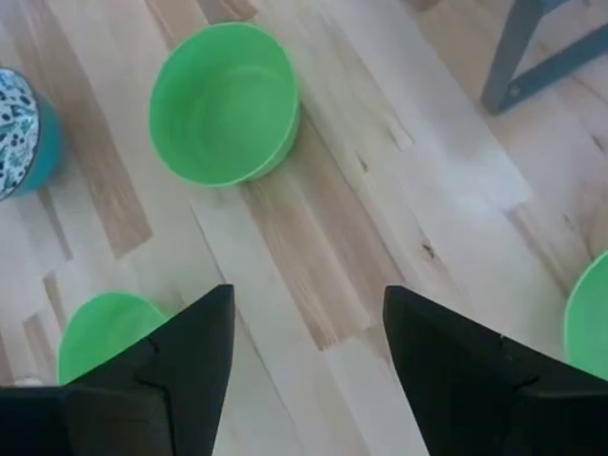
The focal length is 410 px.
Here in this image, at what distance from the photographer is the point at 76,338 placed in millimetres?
318

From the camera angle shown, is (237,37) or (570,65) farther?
(237,37)

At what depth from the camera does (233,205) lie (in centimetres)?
32.9

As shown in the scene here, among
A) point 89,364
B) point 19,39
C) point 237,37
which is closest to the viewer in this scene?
point 237,37

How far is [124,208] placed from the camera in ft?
1.18

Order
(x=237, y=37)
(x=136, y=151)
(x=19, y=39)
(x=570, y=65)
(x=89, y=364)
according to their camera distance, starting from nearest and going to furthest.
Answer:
(x=570, y=65) → (x=237, y=37) → (x=89, y=364) → (x=136, y=151) → (x=19, y=39)

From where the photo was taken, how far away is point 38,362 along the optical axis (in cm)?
37.2

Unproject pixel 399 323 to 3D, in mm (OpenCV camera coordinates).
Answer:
(22, 22, 97)

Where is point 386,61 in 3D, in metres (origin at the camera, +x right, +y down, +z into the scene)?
(0.060, -0.122, 0.305)

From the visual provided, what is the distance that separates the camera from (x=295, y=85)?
27.1cm

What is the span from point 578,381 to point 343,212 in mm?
245

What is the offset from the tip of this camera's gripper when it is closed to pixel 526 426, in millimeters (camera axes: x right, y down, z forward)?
(29, 7, -51)

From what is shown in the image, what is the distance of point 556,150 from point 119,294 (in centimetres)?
31.9

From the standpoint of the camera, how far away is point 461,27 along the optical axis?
293mm

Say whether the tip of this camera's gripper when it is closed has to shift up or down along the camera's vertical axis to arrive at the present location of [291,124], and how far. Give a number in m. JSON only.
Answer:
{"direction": "up", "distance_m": 0.088}

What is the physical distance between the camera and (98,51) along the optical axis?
38.4 cm

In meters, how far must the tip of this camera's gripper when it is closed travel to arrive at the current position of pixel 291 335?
0.21

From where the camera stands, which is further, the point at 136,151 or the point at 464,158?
the point at 136,151

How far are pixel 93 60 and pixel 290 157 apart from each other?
0.23m

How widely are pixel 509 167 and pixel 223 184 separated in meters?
0.19

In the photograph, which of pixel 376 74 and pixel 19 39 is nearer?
pixel 376 74

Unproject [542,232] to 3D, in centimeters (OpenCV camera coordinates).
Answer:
(14.9, 0.3, 26.8)

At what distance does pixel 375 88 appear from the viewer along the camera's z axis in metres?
0.31

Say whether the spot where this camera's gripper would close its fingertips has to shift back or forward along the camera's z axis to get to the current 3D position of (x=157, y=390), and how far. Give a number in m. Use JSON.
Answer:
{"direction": "back", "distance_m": 0.054}

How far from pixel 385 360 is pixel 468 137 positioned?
162 millimetres

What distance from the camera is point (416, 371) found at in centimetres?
8.9

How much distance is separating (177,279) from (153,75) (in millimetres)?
186
